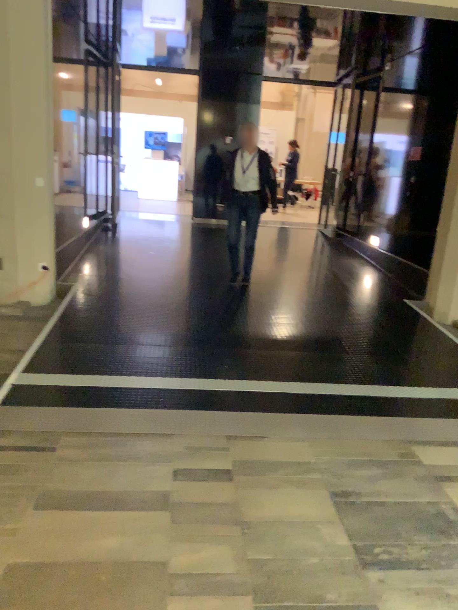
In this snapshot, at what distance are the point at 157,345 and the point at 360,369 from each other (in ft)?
5.19

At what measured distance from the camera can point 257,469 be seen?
102 inches

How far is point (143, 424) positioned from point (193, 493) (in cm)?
69

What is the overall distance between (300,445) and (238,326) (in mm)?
1824

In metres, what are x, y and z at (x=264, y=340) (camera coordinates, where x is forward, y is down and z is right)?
(4.25, 0.32, 0.30)

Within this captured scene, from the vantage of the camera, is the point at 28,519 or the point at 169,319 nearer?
the point at 28,519

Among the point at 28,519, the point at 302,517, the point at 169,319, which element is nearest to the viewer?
the point at 28,519

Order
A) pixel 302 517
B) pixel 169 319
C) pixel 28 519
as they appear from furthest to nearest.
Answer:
1. pixel 169 319
2. pixel 302 517
3. pixel 28 519

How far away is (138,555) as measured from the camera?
1.96 metres

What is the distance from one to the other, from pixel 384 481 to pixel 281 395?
96cm

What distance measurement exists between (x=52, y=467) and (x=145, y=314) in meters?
2.25

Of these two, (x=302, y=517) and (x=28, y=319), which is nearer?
(x=302, y=517)

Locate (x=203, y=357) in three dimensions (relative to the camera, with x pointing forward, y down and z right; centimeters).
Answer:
(384, 42, -21)

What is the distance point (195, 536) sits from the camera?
209cm

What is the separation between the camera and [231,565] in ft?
6.40

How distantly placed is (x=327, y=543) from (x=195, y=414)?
1.20 meters

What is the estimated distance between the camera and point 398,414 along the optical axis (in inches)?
128

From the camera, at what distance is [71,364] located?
353cm

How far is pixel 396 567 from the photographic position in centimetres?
201

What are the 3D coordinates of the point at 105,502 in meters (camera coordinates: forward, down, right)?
(2.25, 0.90, -0.56)

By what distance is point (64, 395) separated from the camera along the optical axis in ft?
10.4

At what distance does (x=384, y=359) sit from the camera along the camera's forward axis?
4012 mm
